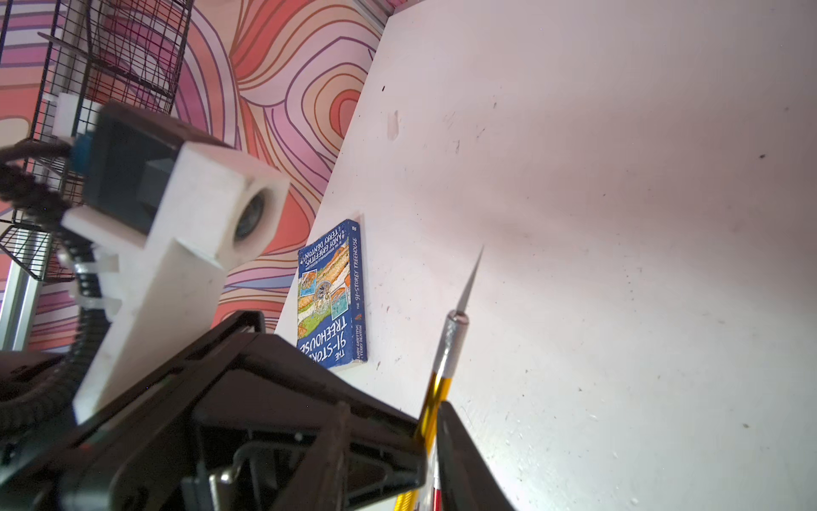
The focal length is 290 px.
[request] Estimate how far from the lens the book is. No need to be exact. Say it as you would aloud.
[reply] Four hundred thirty-six millimetres
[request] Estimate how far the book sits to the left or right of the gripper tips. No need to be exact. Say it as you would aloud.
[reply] Left one hundred one millimetres
